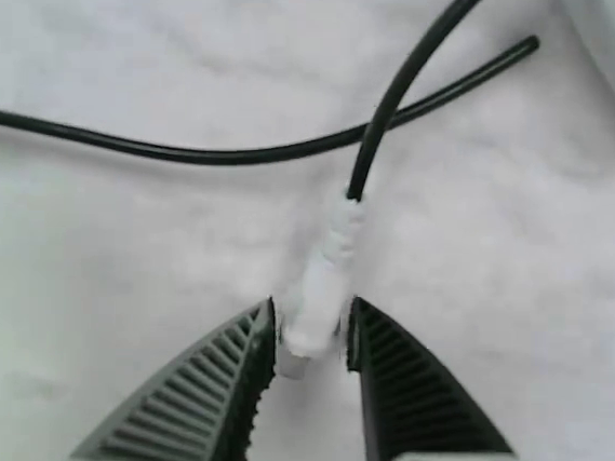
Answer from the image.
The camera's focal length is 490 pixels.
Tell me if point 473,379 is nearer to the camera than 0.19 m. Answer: Yep
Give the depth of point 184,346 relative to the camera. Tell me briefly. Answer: The depth is 0.146 m.
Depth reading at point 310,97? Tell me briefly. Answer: Looks like 0.115 m.
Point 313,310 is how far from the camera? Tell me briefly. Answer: 0.121 m from the camera.
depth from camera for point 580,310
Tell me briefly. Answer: It's 0.128 m away.
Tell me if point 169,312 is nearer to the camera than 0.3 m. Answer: Yep
